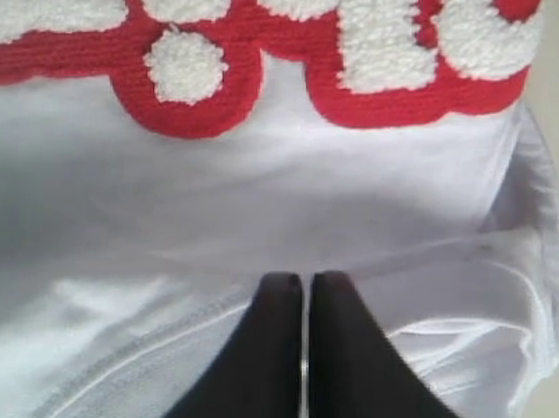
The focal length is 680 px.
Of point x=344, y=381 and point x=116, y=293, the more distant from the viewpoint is point x=116, y=293.
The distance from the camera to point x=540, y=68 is 0.23 meters.
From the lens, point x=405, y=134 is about 0.18 meters away.
